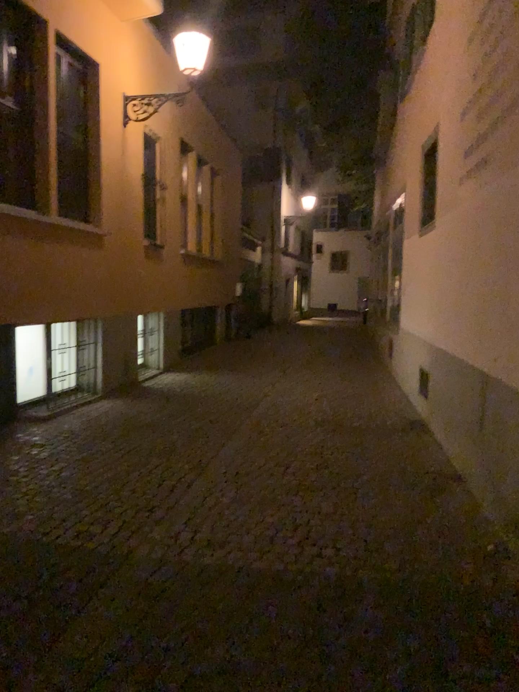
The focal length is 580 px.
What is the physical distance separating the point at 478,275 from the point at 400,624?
2435 millimetres

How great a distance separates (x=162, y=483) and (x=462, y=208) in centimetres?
312

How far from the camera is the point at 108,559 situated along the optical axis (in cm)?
321

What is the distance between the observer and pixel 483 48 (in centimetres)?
398

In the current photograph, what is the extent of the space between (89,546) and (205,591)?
2.82 feet

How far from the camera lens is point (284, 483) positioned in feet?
14.4

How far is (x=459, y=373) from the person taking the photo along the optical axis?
443cm

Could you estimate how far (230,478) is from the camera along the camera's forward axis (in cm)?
450

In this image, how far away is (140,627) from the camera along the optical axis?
260 centimetres

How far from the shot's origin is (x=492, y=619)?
2.60 metres

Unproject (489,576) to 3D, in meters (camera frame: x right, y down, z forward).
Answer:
(1.19, 1.22, 2.95)

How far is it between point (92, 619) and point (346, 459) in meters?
2.80

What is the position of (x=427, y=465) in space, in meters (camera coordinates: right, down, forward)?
(1.41, 1.06, 4.80)

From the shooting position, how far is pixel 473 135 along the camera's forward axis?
418 cm

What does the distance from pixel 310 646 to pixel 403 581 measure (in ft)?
2.46

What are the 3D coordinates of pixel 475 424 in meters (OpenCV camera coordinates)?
(1.53, 0.60, 4.04)

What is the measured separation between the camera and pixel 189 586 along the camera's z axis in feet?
9.69
